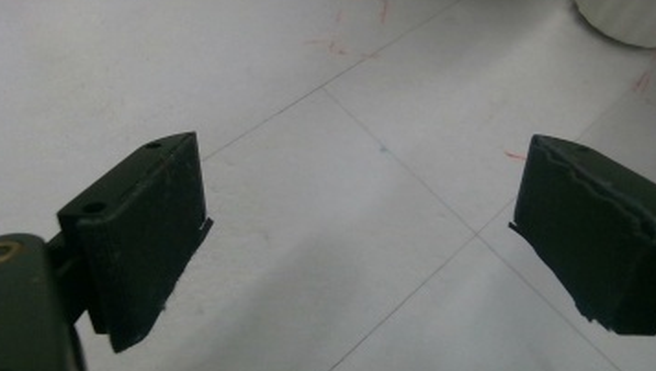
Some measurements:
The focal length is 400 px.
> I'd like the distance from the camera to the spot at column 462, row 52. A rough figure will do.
about 0.19 m
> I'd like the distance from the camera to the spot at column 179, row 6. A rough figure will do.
about 0.21 m
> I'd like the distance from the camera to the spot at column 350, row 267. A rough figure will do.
about 0.14 m
